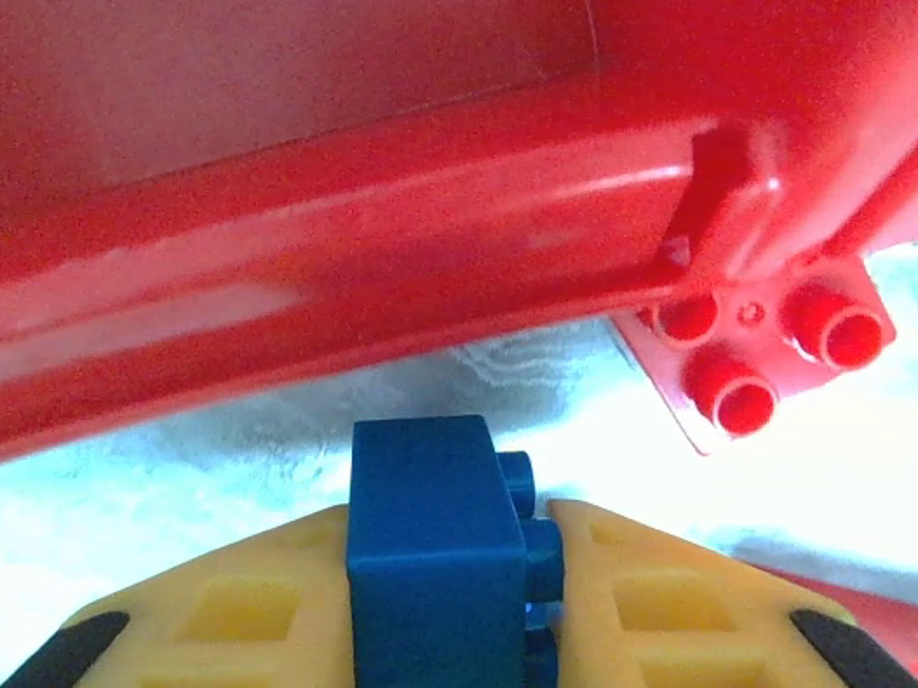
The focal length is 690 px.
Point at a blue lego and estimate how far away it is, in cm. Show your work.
Position in the image: (448, 554)
Endpoints: (347, 559), (561, 559)
Span in pixels = 561 - 347 = 214 px
Real span: about 2.3 cm
Depth = focal length * real span / span in pixels = 690 * 2.3 / 214 = 7.4 cm
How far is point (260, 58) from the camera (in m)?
0.095
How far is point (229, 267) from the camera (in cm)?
5.8
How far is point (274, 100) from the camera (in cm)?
9.6
